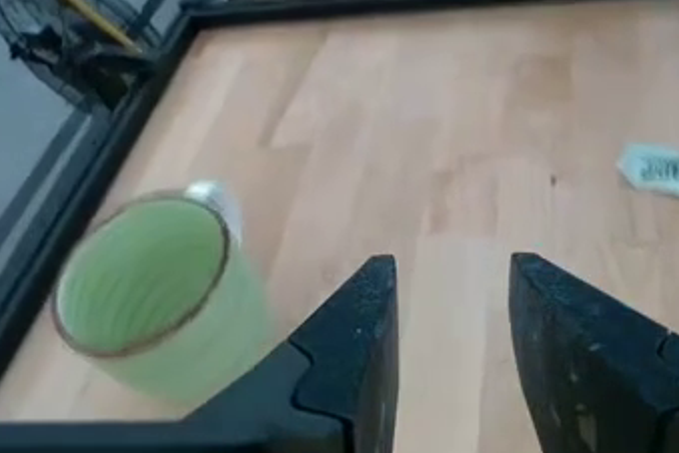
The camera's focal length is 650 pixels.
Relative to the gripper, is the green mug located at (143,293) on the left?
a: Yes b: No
a
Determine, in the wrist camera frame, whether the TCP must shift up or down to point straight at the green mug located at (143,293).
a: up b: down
b
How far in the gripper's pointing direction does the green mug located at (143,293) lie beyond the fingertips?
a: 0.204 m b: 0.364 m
a
